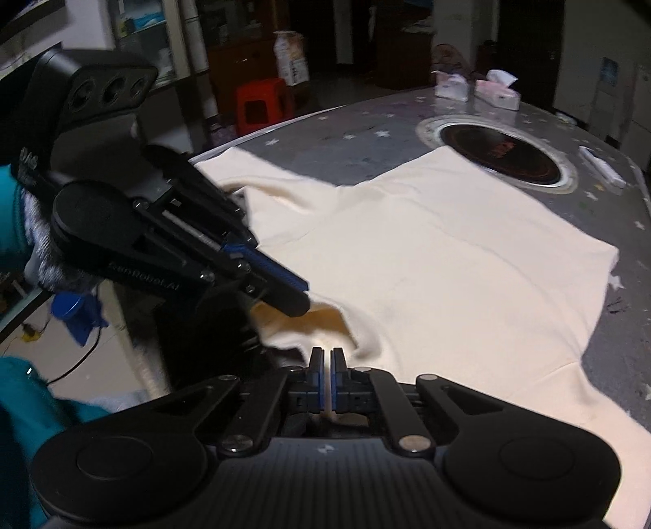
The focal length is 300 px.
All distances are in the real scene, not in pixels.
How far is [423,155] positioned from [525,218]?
0.540ft

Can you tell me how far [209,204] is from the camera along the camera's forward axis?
6.83 inches

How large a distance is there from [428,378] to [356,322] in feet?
0.256

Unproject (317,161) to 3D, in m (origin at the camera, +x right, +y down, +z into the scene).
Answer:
(-0.010, -0.164, 0.389)

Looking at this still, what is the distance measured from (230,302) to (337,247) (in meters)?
0.101

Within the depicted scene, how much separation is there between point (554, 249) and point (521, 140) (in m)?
0.385

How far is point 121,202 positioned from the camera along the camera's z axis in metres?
0.120

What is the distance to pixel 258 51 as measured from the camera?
1738 mm

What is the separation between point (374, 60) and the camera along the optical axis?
10.570ft

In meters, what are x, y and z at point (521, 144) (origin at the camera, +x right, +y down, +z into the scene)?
(0.387, -0.271, 0.458)

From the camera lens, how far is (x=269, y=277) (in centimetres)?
16.7

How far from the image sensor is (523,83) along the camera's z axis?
9.619 ft

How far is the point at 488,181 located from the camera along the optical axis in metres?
0.329

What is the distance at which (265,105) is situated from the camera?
174.5cm

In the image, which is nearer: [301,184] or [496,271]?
[496,271]

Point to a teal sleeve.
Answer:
(16, 220)

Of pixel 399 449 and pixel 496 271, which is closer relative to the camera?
pixel 399 449

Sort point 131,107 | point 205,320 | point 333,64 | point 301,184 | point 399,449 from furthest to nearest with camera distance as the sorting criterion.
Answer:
point 333,64, point 301,184, point 205,320, point 131,107, point 399,449
